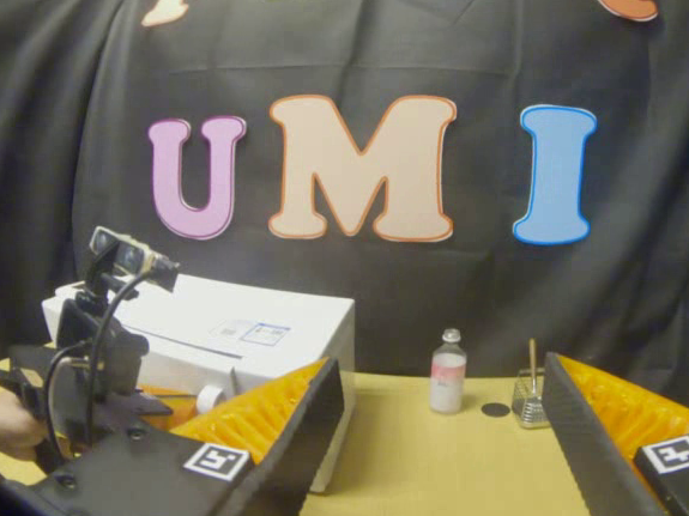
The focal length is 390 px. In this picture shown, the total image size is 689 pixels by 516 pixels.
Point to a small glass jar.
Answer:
(529,398)

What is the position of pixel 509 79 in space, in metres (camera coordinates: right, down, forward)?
(0.300, -0.380, 0.595)

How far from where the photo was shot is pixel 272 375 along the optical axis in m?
0.369

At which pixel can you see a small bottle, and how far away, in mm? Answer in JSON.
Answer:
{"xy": [448, 371], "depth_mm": 606}

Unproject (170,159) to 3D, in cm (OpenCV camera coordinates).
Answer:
(-41.1, -23.0, 79.0)

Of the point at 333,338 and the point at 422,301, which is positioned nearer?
the point at 333,338

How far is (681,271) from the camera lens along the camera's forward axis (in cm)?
58.4

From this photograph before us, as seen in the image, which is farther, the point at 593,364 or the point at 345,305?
the point at 593,364

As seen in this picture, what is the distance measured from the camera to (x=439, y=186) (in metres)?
0.676

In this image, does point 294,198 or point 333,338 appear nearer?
point 333,338

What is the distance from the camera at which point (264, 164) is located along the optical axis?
2.445 ft

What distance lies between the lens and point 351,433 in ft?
1.936

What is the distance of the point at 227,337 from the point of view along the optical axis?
44.7cm

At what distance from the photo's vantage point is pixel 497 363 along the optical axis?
0.734m

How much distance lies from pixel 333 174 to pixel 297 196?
8.9 centimetres

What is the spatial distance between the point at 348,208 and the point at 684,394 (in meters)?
0.896

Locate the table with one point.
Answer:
(449, 493)

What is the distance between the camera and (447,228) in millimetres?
690

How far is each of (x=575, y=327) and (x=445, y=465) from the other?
0.429 m

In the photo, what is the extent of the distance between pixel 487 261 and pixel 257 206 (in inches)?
18.70
